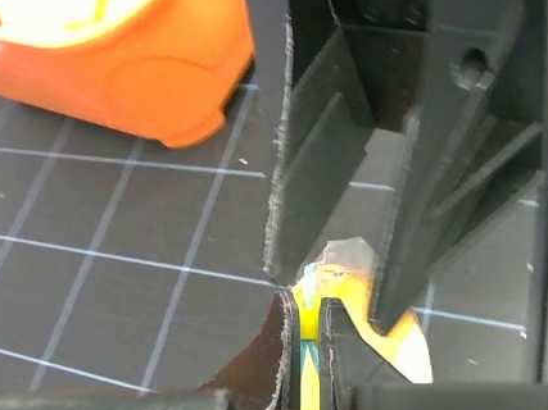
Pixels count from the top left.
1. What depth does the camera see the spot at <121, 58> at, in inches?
The depth is 16.2 inches.
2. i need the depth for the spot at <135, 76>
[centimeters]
Approximately 43.2 centimeters.
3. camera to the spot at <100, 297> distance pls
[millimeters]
The depth is 475 millimeters.
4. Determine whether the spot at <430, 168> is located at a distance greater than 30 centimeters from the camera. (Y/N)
N
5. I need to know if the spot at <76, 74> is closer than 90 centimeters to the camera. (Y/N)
Y
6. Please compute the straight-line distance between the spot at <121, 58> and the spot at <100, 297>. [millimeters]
approx 214 millimeters
